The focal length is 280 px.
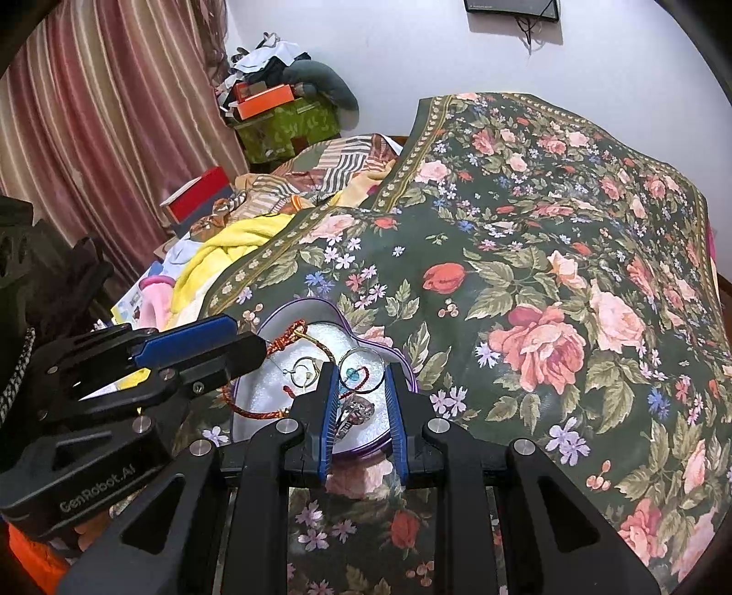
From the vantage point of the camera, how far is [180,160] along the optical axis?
124.3 centimetres

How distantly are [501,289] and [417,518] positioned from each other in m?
0.14

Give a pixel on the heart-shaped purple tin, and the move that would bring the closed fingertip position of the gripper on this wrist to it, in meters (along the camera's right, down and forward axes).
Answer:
[323, 311], offset (-0.021, -0.031, 0.038)

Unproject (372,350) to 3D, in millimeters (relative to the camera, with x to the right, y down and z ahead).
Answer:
(9, 26, 154)

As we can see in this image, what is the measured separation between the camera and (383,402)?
0.13 metres

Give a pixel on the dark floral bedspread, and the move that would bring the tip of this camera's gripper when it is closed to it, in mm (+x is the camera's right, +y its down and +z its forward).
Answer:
(549, 238), offset (158, -89, 61)

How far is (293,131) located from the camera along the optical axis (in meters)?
1.21

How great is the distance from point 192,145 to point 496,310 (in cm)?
174.3

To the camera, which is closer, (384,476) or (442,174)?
(384,476)

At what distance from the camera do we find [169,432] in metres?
0.07

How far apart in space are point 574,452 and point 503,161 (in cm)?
46.6

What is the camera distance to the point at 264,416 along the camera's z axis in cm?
13.2

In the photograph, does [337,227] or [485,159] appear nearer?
[337,227]

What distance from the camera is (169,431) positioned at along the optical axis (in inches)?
2.61

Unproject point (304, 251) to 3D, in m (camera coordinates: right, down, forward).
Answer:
(-0.046, -0.044, 0.240)

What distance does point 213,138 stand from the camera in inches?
50.51

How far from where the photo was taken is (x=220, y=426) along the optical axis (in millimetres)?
158

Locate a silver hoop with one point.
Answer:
[362, 370]

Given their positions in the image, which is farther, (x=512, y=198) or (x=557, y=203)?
(x=512, y=198)

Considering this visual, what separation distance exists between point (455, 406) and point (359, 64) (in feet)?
5.28
